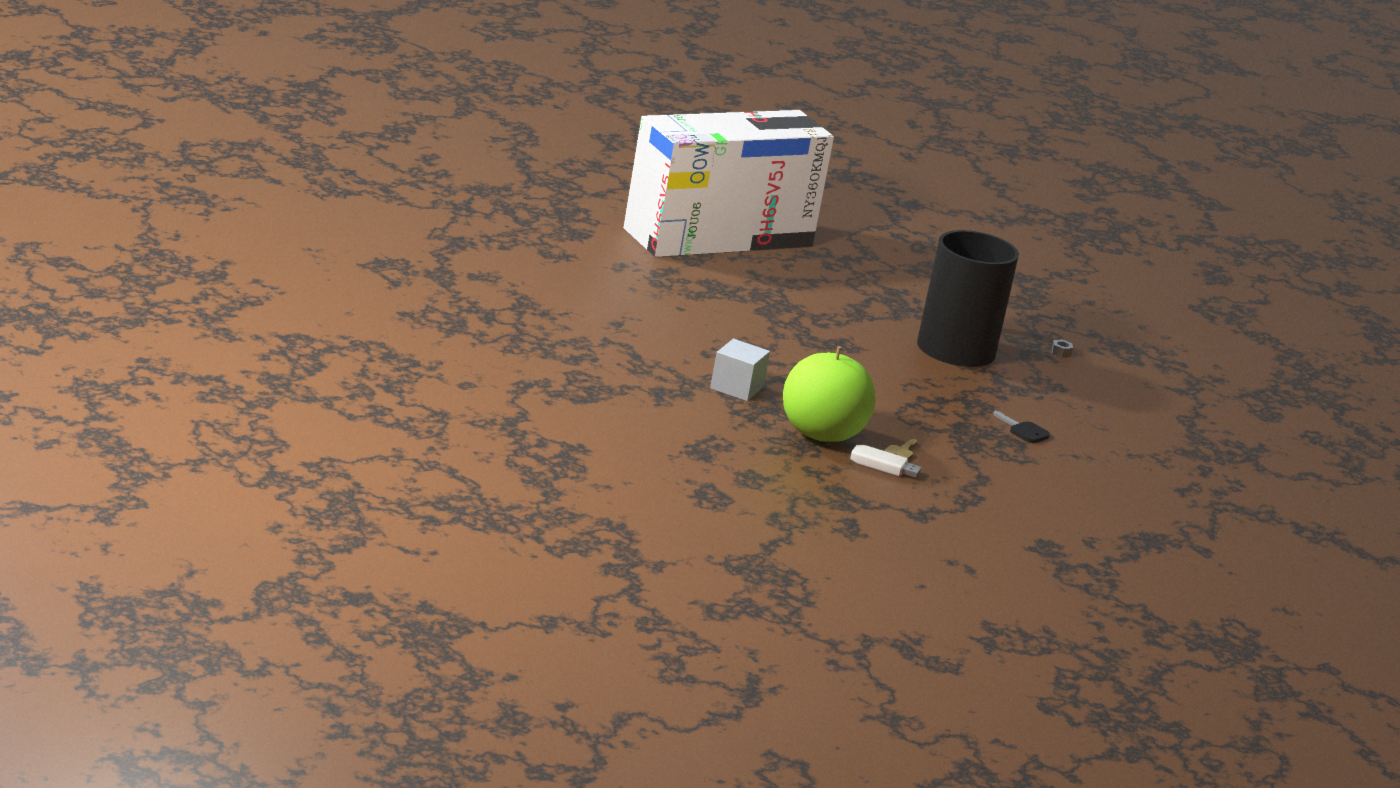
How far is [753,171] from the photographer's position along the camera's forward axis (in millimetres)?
2455

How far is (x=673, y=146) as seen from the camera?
2403 mm

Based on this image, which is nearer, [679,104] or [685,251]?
[685,251]

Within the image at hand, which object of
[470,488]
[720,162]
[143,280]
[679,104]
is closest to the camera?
[470,488]

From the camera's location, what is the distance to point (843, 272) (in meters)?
2.48

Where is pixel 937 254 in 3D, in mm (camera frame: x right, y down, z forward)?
(194, -114, 2336)

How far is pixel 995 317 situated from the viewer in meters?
2.34

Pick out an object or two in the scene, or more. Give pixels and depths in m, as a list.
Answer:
- mug (967, 298): 2.323 m
- nut (1062, 348): 2.394 m

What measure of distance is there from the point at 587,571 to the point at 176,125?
2.604 feet

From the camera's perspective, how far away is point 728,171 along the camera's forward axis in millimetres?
2442

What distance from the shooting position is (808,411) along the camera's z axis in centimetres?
215.1

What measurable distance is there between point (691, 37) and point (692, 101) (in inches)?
7.53

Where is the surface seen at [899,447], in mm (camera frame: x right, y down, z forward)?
(152, 41, 2187)

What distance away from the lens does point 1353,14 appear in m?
3.45

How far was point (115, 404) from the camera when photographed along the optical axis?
6.737 ft

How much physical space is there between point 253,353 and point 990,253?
0.62m

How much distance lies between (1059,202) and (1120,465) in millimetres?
547

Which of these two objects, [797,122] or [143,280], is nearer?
[143,280]
